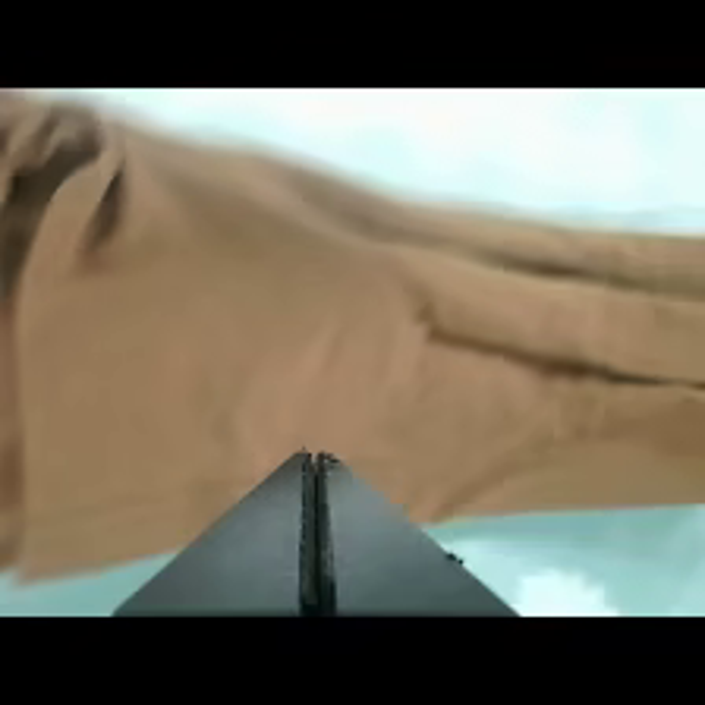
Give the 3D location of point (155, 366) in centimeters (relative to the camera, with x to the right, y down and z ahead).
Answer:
(-7.2, 0.1, 31.5)

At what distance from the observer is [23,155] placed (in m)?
0.290

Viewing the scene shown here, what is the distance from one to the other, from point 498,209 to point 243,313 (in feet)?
0.578

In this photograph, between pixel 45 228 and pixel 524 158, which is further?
pixel 524 158

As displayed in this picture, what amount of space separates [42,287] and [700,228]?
45.9 centimetres

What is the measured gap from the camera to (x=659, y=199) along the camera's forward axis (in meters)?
0.521

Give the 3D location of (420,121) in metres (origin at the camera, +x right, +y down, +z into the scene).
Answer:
(0.049, -0.130, 0.403)

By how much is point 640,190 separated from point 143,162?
34.8cm

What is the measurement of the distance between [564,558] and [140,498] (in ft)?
0.839

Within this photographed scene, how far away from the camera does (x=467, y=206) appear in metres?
0.418

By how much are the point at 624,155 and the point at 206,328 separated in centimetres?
32.9

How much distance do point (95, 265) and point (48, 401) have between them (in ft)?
0.188

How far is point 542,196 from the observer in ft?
1.490

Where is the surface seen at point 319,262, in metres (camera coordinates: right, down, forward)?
(-0.004, -0.049, 0.362)

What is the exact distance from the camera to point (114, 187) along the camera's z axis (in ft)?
1.011

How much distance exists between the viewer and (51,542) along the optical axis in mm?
286

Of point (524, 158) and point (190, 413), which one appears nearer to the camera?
point (190, 413)

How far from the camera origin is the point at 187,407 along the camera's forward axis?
12.62 inches

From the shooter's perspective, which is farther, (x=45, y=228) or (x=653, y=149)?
(x=653, y=149)

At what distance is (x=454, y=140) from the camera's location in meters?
0.417

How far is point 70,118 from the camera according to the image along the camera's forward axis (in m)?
0.301
